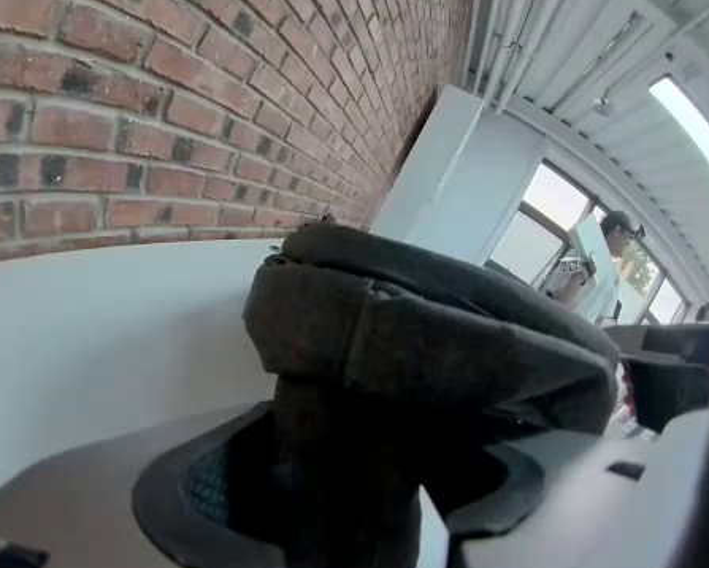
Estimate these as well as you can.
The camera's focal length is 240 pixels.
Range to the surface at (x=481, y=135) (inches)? Roughly 88.7 inches.
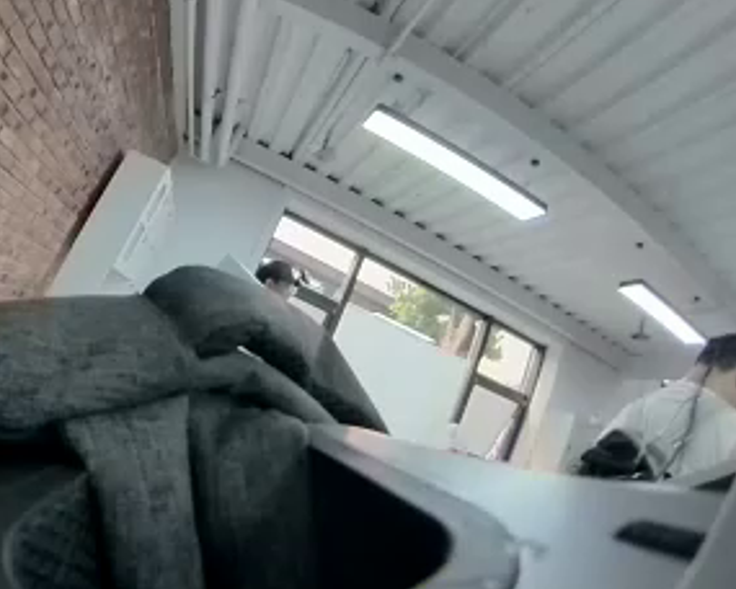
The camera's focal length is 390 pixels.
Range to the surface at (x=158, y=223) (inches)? Roughly 93.4 inches.
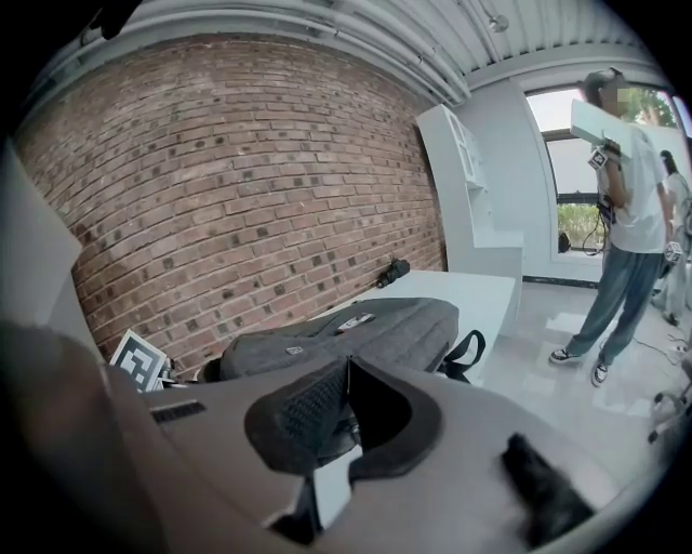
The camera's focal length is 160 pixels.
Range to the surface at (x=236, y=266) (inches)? Roughly 20.8 inches.
